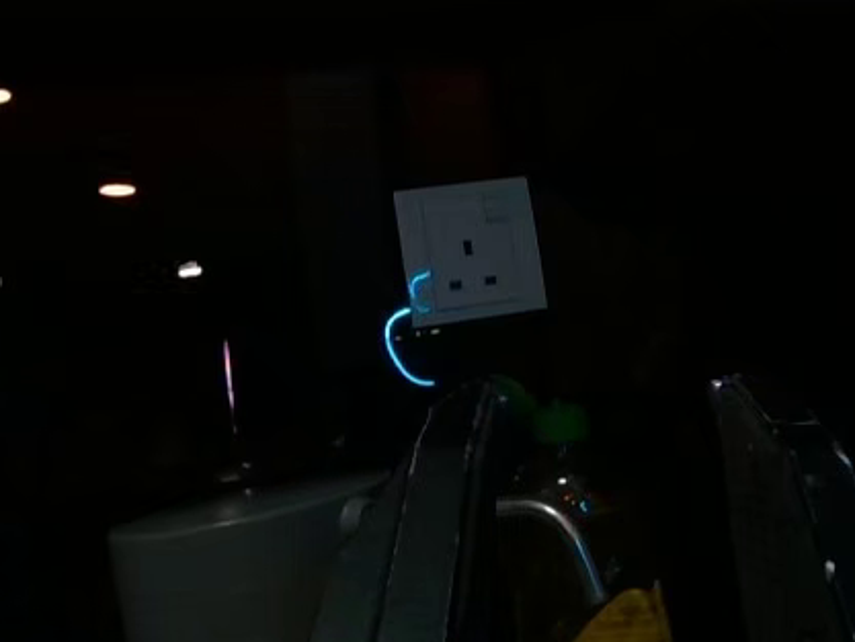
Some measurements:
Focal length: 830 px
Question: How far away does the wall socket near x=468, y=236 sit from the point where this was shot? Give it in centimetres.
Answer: 51.3

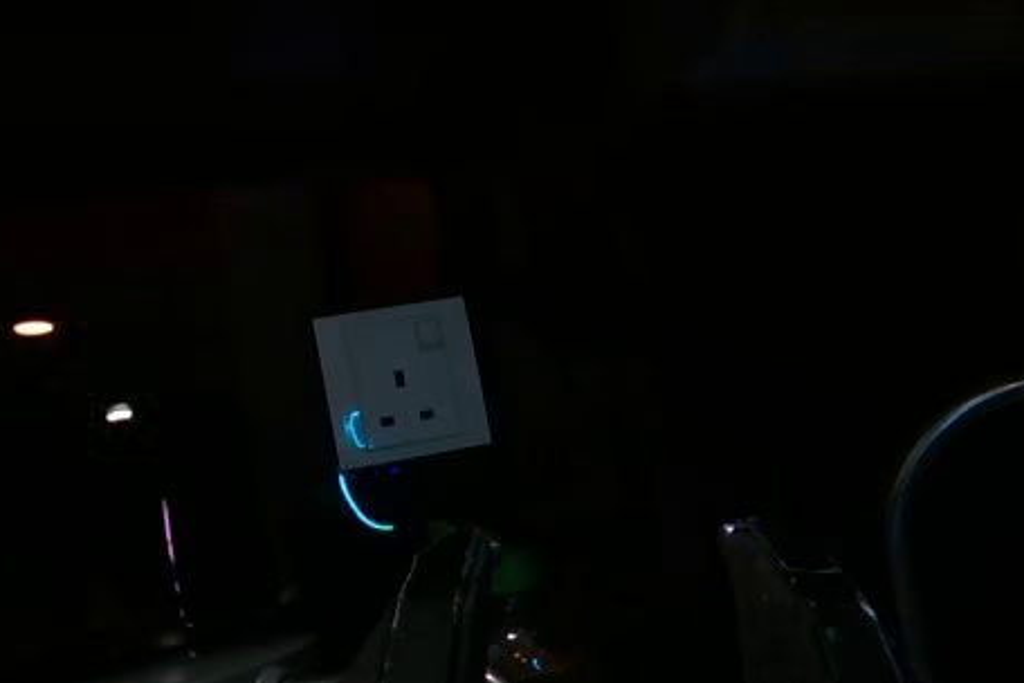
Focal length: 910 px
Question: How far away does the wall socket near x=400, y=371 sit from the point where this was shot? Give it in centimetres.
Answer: 50.0

